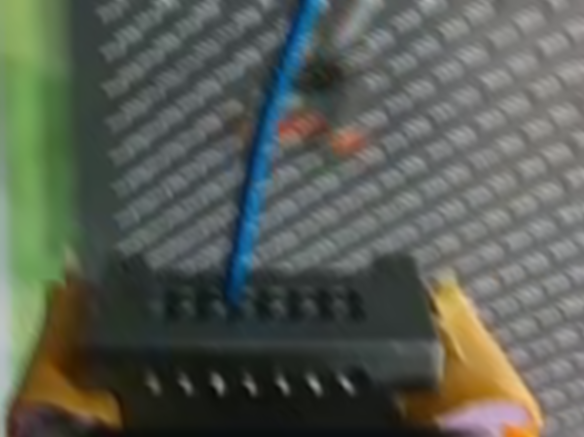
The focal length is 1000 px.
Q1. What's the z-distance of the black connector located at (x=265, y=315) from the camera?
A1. about 121 millimeters

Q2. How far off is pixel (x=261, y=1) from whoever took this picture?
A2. about 440 millimeters

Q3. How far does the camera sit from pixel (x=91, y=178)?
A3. about 527 millimeters

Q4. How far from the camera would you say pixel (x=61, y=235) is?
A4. about 558 millimeters

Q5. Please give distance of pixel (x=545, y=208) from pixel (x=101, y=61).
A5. about 220 millimeters

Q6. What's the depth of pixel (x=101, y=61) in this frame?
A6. about 482 millimeters

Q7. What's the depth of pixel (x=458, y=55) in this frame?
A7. about 428 millimeters

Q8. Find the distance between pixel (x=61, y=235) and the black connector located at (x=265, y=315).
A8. about 454 millimeters

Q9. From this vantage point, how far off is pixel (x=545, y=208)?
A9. about 457 millimeters

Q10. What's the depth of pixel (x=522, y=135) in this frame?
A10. about 441 millimeters

